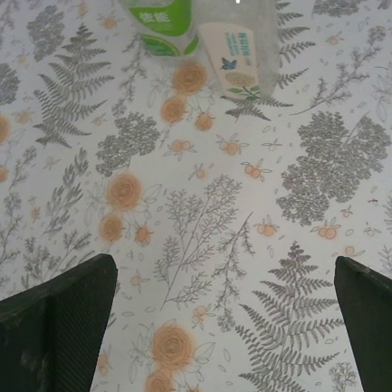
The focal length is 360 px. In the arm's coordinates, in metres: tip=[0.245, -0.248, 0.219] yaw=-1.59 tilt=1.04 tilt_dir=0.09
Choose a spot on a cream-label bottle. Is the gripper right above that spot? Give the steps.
Cream-label bottle: pixel (242, 56)
Spot straight below the gripper: (265, 270)
Gap right in the picture ≈ -0.007 m
Gap up in the picture ≈ 0.176 m
Picture right, in the arm's axes = (cos(yaw), sin(yaw)) = (cos(-1.59), sin(-1.59)) = (-0.019, -1.000)
Picture up, in the arm's axes = (-sin(yaw), cos(yaw)) = (1.000, -0.019)
Move = gap right * picture right + gap up * picture up = -0.007 * (-0.019, -1.000) + 0.176 * (1.000, -0.019) = (0.176, 0.004) m
New position = tip + move = (0.245, -0.248) + (0.176, 0.004) = (0.421, -0.244) m
Distance to move = sqrt(0.176^2 + 0.004^2) = 0.176 m
Lined up (within 0.02 m)? 0.176 >= 0.02, so no
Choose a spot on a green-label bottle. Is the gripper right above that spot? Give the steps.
Green-label bottle: pixel (161, 20)
Spot straight below the gripper: (265, 270)
Gap right in the picture ≈ -0.081 m
Gap up in the picture ≈ 0.223 m
Picture right, in the arm's axes = (cos(yaw), sin(yaw)) = (cos(-1.59), sin(-1.59)) = (-0.019, -1.000)
Picture up, in the arm's axes = (-sin(yaw), cos(yaw)) = (1.000, -0.019)
Move = gap right * picture right + gap up * picture up = -0.081 * (-0.019, -1.000) + 0.223 * (1.000, -0.019) = (0.225, 0.077) m
New position = tip + move = (0.245, -0.248) + (0.225, 0.077) = (0.470, -0.171) m
Distance to move = sqrt(0.225^2 + 0.077^2) = 0.238 m
Lined up (within 0.02 m)? 0.238 >= 0.02, so no
